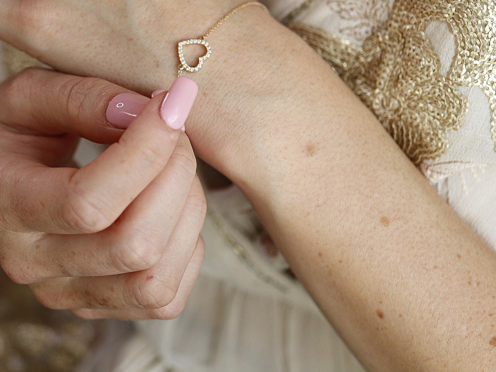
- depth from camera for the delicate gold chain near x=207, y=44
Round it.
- 0.27 meters.
